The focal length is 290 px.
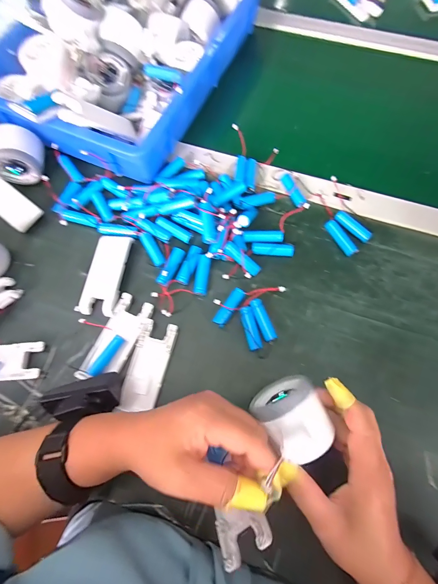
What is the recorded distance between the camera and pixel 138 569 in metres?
0.221

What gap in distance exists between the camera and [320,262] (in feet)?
1.218

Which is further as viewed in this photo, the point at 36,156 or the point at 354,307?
the point at 36,156

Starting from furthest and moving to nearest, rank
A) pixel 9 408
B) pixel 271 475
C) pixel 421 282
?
pixel 421 282, pixel 9 408, pixel 271 475

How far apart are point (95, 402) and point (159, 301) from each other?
0.126m

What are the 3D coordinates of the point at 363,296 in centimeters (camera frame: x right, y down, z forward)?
(17.7, 0.5, 35.7)

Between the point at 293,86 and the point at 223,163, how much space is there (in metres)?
0.295

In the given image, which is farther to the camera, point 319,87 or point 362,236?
point 319,87

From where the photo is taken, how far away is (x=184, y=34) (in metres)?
0.431

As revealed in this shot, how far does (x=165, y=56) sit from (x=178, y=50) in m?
0.021

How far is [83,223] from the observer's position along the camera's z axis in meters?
0.379

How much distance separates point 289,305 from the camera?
13.93 inches

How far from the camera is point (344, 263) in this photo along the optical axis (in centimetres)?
36.9

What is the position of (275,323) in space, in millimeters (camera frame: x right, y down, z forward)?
(66, 37, 345)

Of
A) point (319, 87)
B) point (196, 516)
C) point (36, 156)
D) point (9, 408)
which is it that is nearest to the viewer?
point (196, 516)

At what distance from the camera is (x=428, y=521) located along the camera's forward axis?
0.924ft

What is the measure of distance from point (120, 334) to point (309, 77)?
0.581 m

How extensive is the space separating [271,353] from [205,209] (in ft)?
0.623

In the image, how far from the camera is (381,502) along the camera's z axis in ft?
0.717

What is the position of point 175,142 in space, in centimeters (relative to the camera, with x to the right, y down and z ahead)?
(-6.0, -20.9, 40.8)

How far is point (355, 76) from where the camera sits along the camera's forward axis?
529 mm

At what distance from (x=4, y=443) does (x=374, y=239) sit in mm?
464

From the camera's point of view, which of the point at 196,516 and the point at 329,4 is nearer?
the point at 196,516
